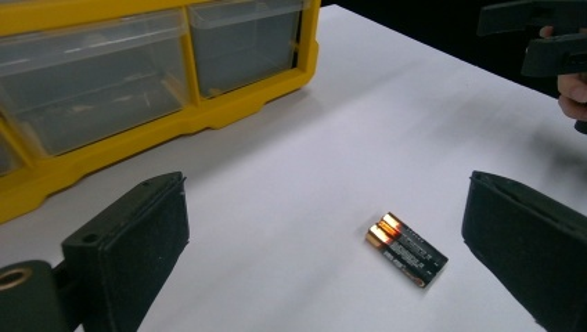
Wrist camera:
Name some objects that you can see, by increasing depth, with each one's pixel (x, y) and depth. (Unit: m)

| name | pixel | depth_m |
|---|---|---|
| yellow storage drawer cabinet | [87, 86] | 0.195 |
| black and copper battery | [417, 259] | 0.197 |

